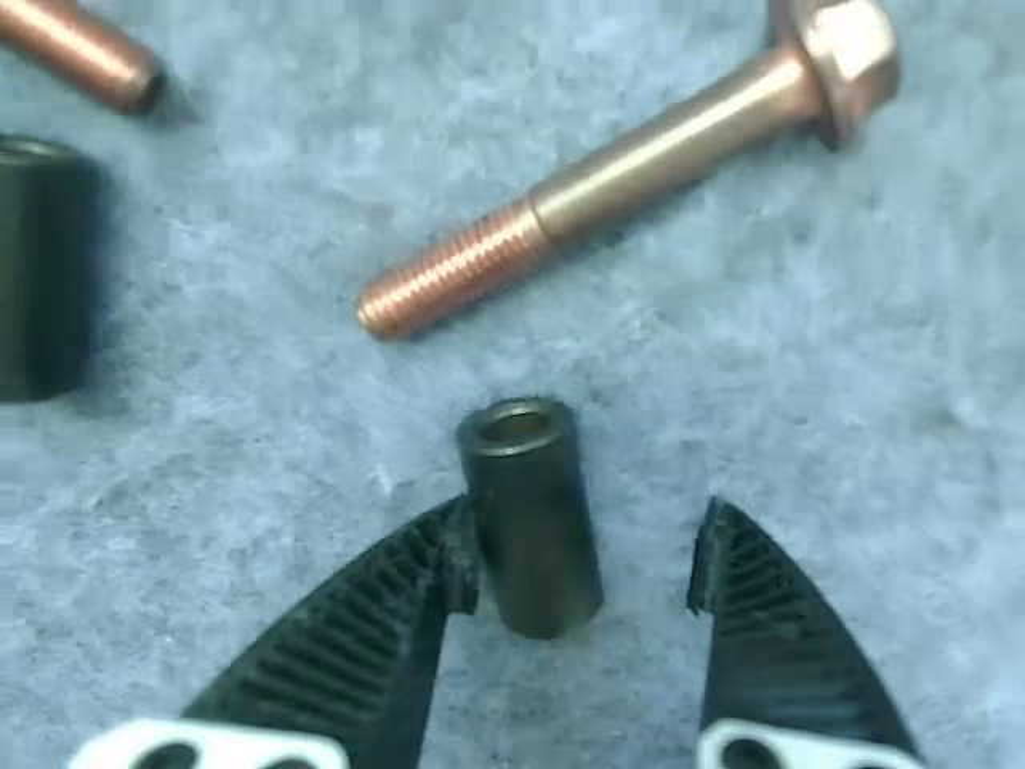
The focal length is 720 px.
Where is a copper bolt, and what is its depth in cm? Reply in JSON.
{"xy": [641, 161], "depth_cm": 9.1}
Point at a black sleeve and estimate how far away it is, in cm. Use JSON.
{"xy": [529, 516], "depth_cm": 10.5}
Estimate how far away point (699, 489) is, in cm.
11.9
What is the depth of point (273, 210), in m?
0.10
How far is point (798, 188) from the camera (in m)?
0.10
